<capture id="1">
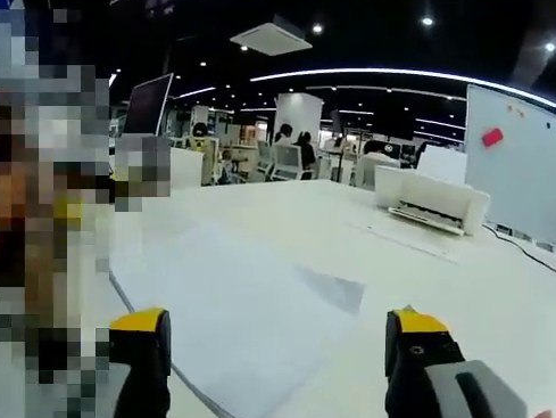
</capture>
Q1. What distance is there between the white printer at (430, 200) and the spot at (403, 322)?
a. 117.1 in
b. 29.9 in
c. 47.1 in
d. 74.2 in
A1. b

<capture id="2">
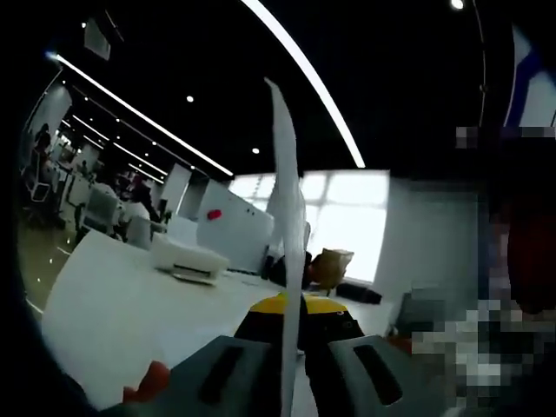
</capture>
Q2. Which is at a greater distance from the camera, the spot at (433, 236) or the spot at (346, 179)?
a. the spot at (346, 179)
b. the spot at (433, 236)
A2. a

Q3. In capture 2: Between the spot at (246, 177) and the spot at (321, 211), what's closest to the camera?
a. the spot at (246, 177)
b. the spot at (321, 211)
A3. b

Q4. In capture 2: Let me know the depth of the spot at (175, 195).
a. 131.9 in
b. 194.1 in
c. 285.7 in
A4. b

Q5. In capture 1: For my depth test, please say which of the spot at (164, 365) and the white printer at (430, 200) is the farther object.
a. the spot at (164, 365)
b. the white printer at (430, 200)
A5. b

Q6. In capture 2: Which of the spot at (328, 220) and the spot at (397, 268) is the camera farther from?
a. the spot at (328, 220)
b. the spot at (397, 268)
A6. a

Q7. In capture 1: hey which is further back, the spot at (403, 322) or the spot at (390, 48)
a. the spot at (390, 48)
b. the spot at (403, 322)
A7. a

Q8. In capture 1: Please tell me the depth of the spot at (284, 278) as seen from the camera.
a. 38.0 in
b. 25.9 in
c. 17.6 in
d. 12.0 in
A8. d

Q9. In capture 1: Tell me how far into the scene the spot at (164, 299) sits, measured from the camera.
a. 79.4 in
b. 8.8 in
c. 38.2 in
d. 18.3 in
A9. b

